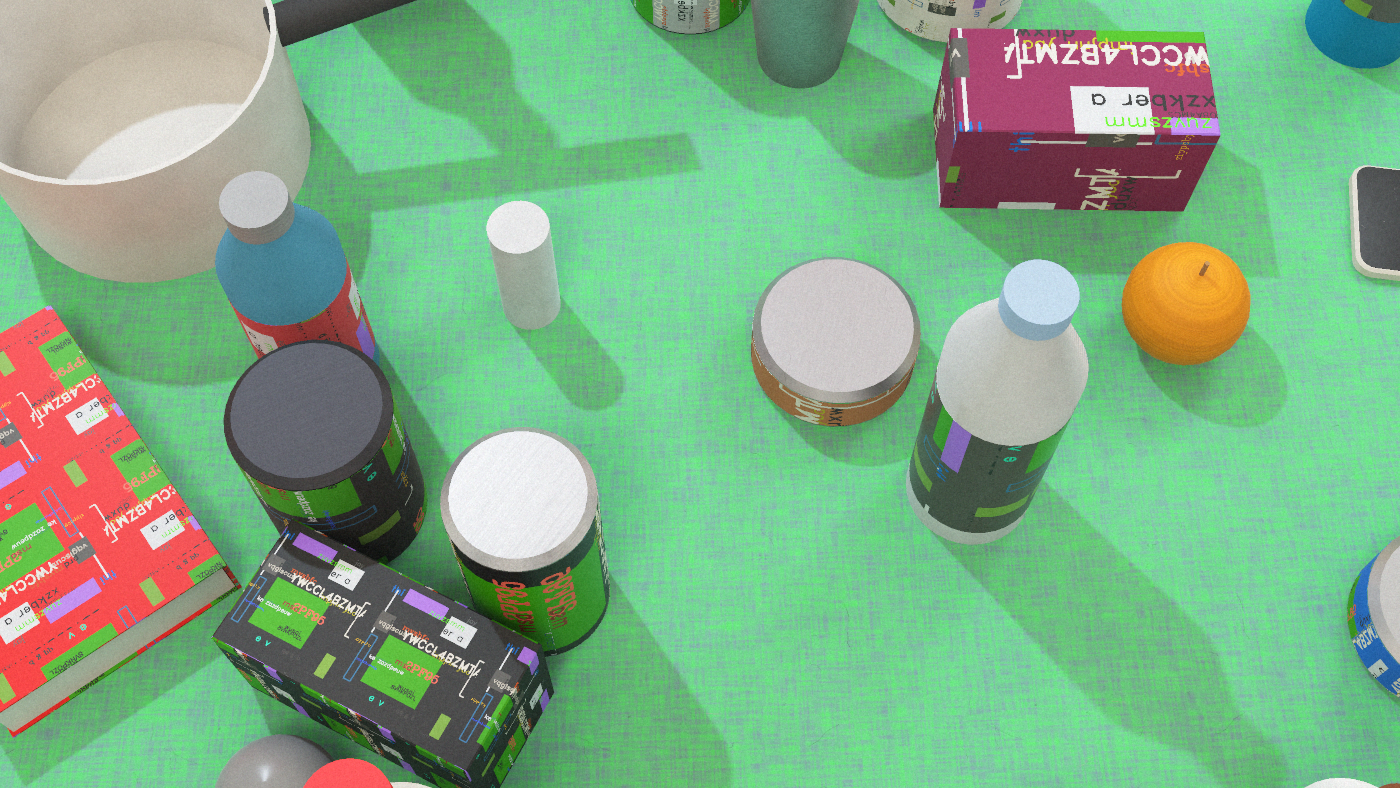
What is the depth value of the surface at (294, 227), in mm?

about 716 mm

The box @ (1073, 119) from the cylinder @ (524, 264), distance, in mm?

about 290 mm

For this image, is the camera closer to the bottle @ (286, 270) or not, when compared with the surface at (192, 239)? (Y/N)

Y

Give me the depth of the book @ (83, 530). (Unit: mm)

about 758 mm

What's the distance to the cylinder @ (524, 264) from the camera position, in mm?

about 787 mm

